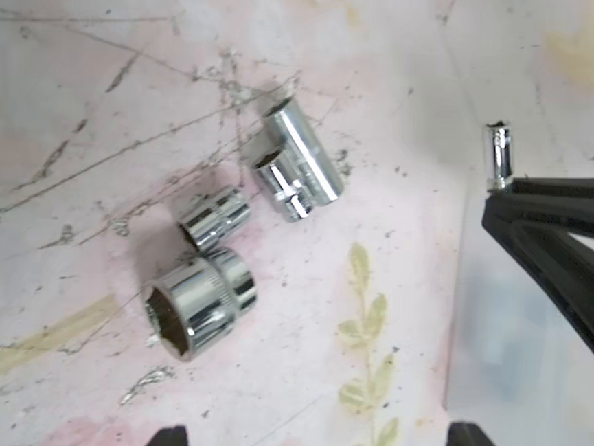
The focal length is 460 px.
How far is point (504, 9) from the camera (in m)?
0.32
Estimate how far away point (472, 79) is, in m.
0.30
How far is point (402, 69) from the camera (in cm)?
26.0
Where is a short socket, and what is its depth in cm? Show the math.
Location: (196, 302)
Edges: (154, 332), (247, 267)
Apparent size = sqrt((247 - 154)**2 + (332 - 267)**2) = 113 px
True size ~ 4.2 cm
Depth = focal length * true size / apparent size = 460 * 4.2 / 113 = 17.1 cm
